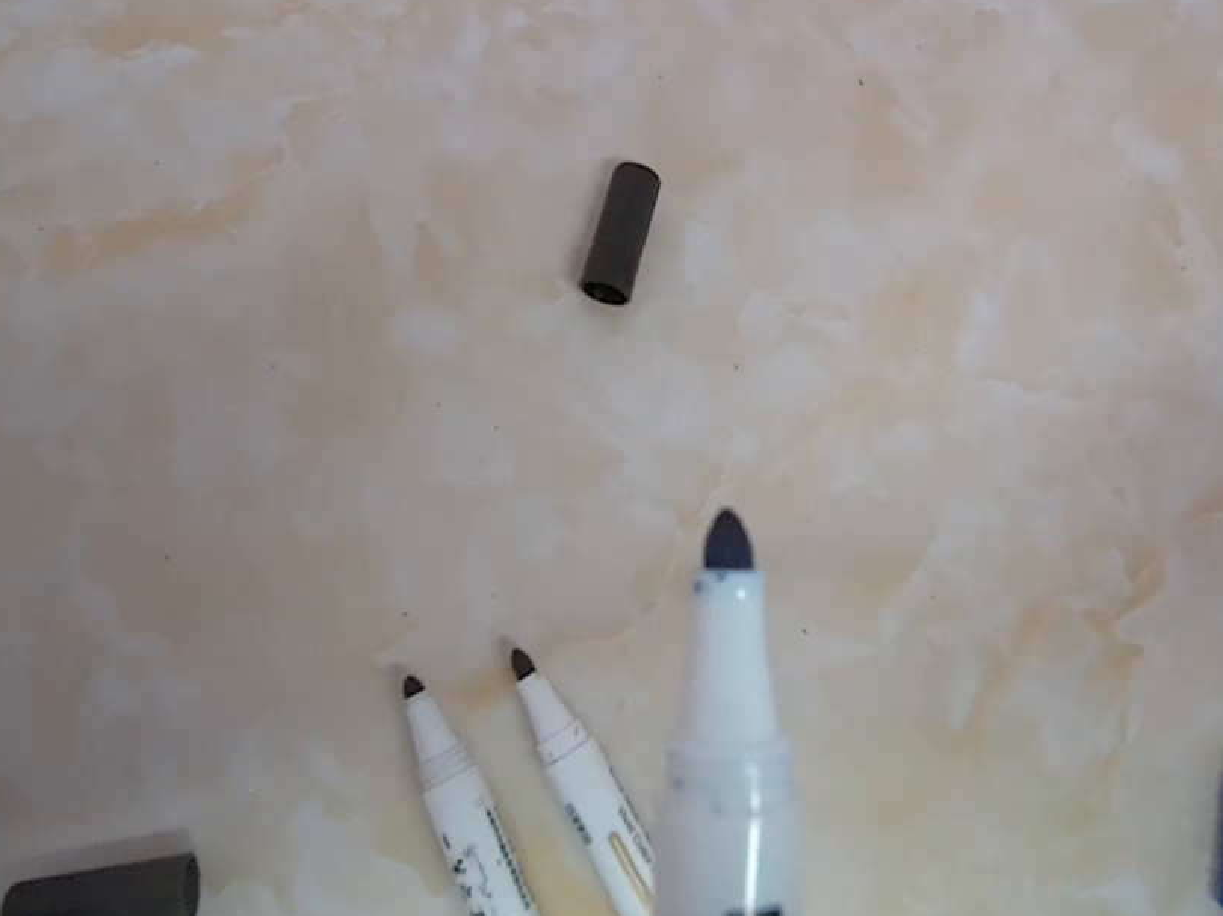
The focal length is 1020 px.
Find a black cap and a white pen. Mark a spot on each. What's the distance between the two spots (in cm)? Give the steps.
Black cap: pixel (631, 189), depth ~ 27.0 cm
White pen: pixel (470, 832), depth ~ 22.5 cm
Offset across the image ~ 14.6 cm
Depth offset = 27.0 - 22.5 = 4.5 cm
Total distance = sqrt(offset across the image**2 + depth offset**2) = sqrt(14.6**2 + 4.5**2) = 15.3 cm
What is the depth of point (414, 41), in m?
0.278
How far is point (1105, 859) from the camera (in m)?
0.269
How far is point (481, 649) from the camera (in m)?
0.246
